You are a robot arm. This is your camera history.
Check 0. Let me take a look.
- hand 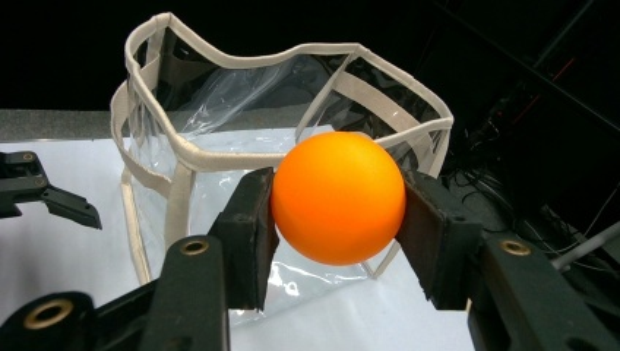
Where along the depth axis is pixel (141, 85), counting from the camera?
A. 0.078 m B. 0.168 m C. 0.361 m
B
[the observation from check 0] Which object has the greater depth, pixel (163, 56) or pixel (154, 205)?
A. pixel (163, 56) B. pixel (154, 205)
B
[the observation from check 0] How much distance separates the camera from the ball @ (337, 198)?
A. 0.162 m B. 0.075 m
B
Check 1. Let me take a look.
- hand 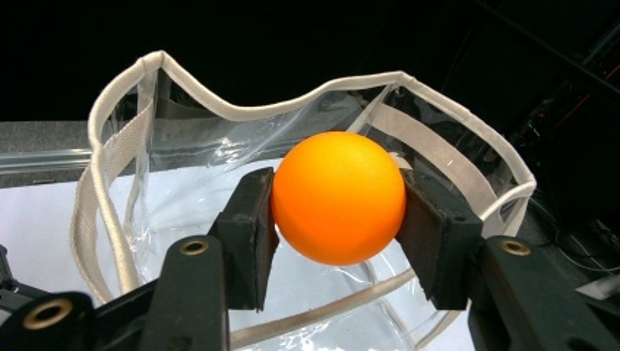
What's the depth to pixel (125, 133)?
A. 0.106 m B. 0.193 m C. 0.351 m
B
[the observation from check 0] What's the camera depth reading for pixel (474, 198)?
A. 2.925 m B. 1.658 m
B
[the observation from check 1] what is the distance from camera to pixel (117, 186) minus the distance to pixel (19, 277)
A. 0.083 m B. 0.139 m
A
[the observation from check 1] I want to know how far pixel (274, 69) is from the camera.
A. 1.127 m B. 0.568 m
A
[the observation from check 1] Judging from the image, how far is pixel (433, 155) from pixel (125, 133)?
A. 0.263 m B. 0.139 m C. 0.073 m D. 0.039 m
A
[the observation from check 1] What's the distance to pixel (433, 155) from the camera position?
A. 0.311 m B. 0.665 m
A
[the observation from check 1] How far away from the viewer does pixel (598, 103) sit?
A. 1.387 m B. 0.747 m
A
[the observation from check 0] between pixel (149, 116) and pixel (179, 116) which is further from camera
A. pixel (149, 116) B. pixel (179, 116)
B
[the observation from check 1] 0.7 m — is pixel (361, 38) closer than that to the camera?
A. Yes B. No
B
